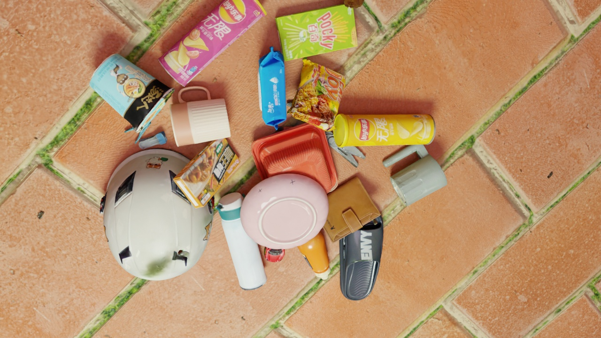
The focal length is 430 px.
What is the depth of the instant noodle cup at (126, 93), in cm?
80.0
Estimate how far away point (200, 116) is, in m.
0.814
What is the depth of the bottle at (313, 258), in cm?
102.8
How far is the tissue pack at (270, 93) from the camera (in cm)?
85.0
